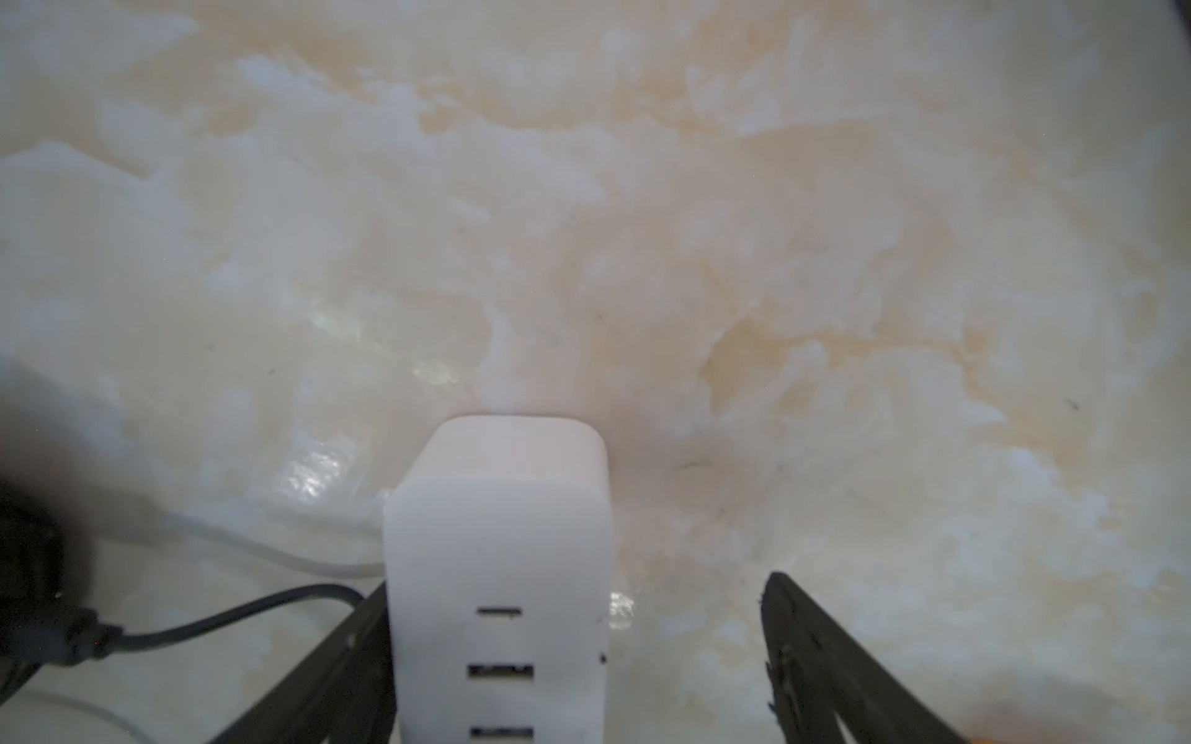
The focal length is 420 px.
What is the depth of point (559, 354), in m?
0.090
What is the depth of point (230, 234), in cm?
8.2
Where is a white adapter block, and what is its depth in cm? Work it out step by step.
Location: (498, 509)
Edges: (386, 579), (610, 579)
Size in the image = 610 - 386 = 224 px
Actual size: about 3.8 cm
Depth = focal length * actual size / size in the image = 420 * 3.8 / 224 = 7.1 cm
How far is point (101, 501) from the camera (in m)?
0.093
